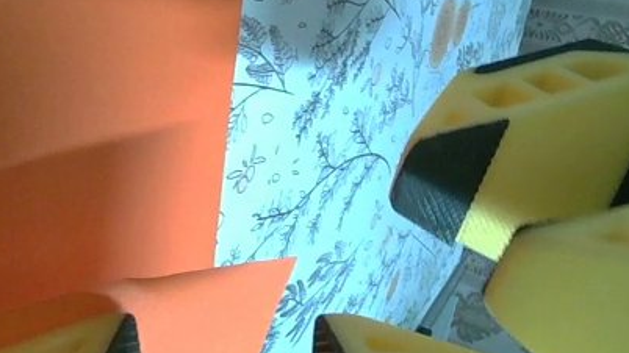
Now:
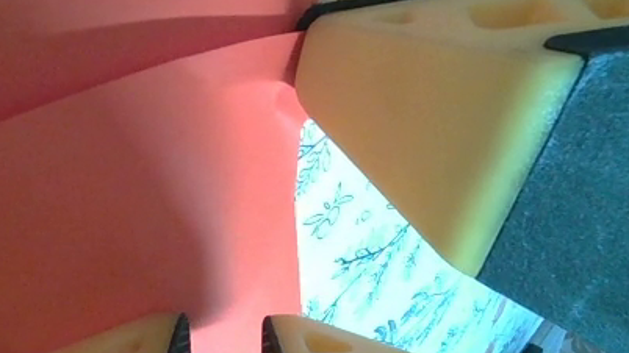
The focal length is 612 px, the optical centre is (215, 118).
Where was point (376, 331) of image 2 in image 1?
[287, 289]
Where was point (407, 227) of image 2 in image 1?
[310, 195]
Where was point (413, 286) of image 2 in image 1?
[317, 250]
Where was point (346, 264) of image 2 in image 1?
[261, 220]
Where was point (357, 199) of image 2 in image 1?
[268, 161]
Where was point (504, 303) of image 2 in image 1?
[395, 282]
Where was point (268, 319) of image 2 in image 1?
on the gripper
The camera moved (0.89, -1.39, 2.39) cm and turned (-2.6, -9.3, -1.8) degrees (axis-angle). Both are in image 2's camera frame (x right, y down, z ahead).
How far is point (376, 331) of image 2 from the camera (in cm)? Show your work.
Match in image 1: (287, 289)
Lens distortion: small
With the camera's turn undone = (287, 289) rotated by (2.6, 9.3, 1.8) degrees = (384, 268)
Shift in y = 268 − 331 = -63 px
Pixels from centre = 268 − 118 = 150 px
Depth = (focal length × move down − pixels from centre × move ahead) / shift = (612 × (-1.39) − 150 × 2.39) / (-63) = (-850.68 − 358.5) / (-63) = -1209.18 / (-63) = 19.2 cm
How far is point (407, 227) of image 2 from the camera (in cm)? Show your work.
Match in image 1: (310, 195)
Lens distortion: small
With the camera's turn undone = (310, 195) rotated by (2.6, 9.3, 1.8) degrees = (412, 174)
Shift in y = 174 − 227 = -53 px
Pixels from centre = 174 − 118 = 56 px
Depth = (focal length × move down − pixels from centre × move ahead) / shift = (612 × (-1.39) − 56 × 2.39) / (-53) = (-850.68 − 133.84) / (-53) = -984.52 / (-53) = 18.6 cm
